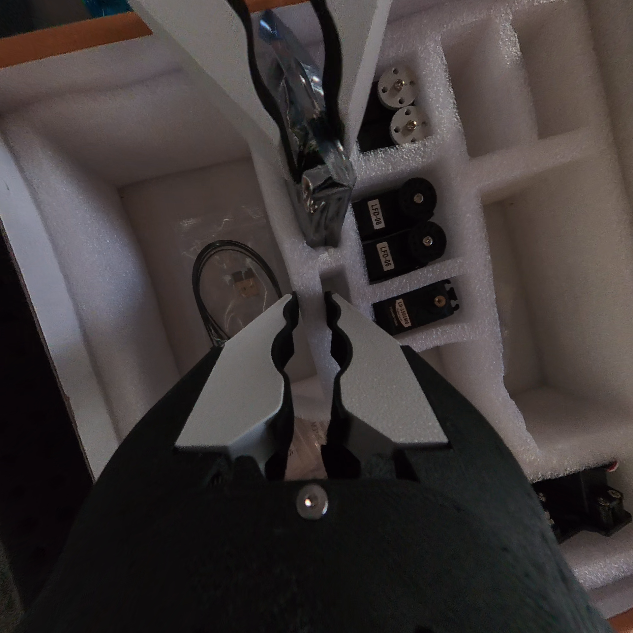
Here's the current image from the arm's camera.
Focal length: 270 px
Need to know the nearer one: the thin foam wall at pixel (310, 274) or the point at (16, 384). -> the thin foam wall at pixel (310, 274)
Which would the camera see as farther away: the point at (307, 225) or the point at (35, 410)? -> the point at (35, 410)
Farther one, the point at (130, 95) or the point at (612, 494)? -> the point at (612, 494)
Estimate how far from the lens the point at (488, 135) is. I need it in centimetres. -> 14.0 cm
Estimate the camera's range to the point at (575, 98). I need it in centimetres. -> 13.3 cm
